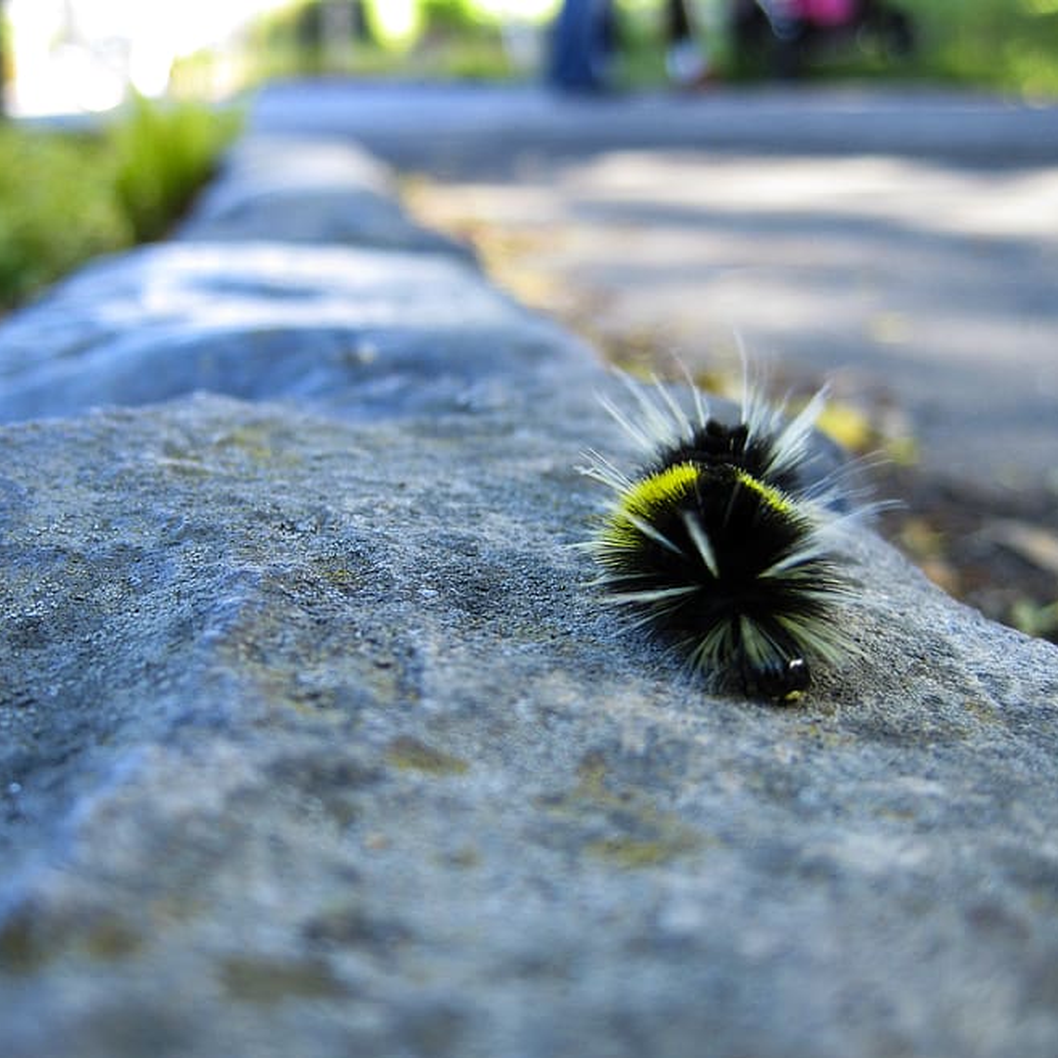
How wide is the hairy caterpillar near column 725, row 542 from the gripper's point of view?
14 millimeters

